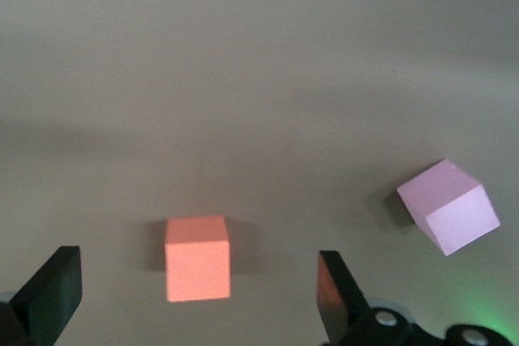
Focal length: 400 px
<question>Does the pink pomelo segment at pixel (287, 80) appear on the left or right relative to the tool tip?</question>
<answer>Pink pomelo segment not visible.</answer>
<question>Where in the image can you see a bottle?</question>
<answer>Not found.</answer>
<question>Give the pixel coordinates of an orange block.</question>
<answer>(197, 259)</answer>
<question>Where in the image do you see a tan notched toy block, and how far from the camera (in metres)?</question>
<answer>Not in view.</answer>
